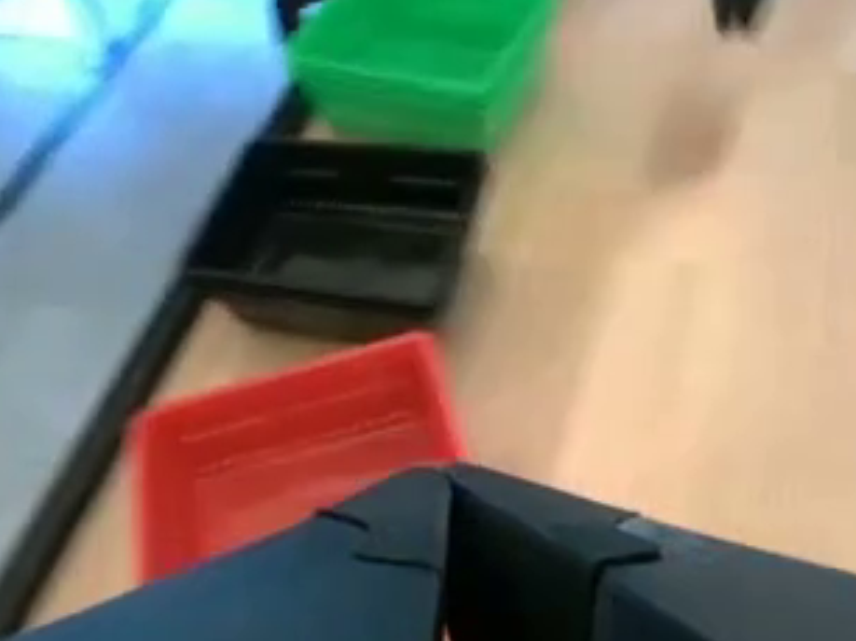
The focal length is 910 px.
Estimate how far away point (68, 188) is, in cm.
209.4
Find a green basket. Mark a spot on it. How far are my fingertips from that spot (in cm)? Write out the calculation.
Where the fingertips would meet: pixel (435, 522), depth ≈ 11.0 cm
Green basket: pixel (373, 79), depth ≈ 56.9 cm
Ahead = object depth - fingertip depth = 56.9 - 11.0 = 45.9 cm
Right of the fingertips ≈ 0.4 cm
Down from the fingertips ≈ -19.7 cm
Distance = √(ahead² + right² + down²) = √(45.9² + 0.4² + (-19.7)²) = 50.0 cm
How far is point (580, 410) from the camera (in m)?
0.480
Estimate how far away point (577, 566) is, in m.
0.071
